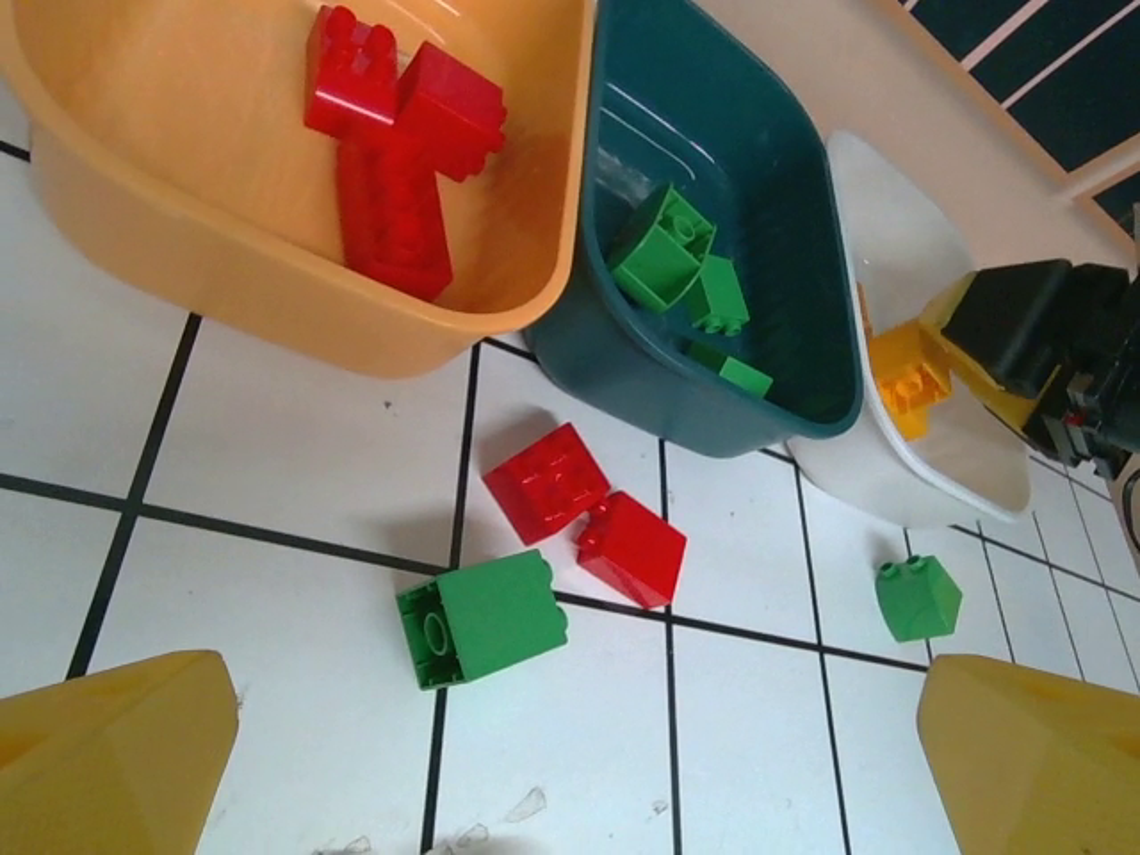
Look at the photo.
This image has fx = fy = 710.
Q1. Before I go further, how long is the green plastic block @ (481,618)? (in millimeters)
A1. 49 millimeters

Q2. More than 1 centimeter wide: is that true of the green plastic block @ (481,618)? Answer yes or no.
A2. yes

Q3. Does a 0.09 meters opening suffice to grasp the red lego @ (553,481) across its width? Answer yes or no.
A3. yes

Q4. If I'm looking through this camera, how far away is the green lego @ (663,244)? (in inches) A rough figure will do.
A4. 13 inches

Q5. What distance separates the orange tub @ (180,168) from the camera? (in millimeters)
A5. 237 millimeters

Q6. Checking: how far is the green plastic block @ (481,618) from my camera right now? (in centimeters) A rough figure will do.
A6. 21 centimeters

